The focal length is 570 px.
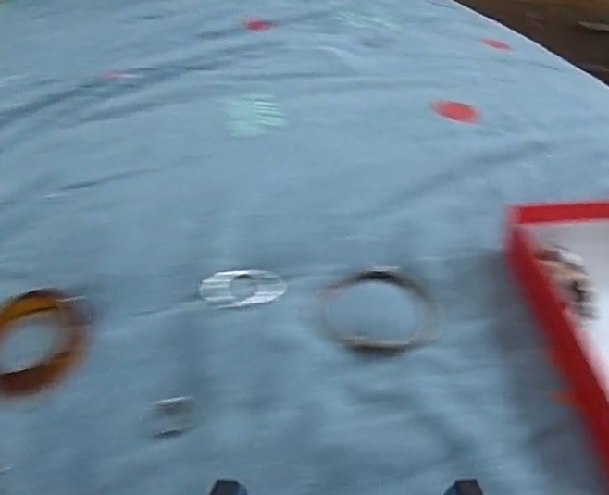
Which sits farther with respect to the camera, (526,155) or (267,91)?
(267,91)

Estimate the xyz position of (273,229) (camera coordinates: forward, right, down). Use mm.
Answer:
(394, -21, -12)

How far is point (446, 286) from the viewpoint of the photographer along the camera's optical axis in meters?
0.348

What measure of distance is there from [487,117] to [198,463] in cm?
44.8

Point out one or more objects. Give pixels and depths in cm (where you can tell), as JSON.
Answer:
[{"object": "metal bangle", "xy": [376, 312]}, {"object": "red box", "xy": [577, 363], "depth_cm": 27.7}, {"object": "amber bangle", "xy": [33, 341]}, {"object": "small ring", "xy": [172, 415]}]

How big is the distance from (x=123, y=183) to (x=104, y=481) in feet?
0.858

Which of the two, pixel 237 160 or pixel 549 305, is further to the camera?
pixel 237 160

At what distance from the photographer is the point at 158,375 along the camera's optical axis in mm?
298

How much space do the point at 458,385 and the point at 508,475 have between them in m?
0.057

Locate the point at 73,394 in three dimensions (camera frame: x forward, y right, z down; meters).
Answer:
(0.291, -0.130, 0.077)

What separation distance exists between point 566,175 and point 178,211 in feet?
1.065

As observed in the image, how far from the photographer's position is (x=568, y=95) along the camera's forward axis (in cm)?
62.7

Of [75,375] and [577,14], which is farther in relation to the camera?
[577,14]

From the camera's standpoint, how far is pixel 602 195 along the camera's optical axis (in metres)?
0.436

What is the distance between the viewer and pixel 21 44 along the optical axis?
85.9 cm

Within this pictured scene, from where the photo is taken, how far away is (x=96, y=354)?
31.1 centimetres

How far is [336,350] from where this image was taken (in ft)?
1.008

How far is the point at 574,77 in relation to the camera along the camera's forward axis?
0.699 metres
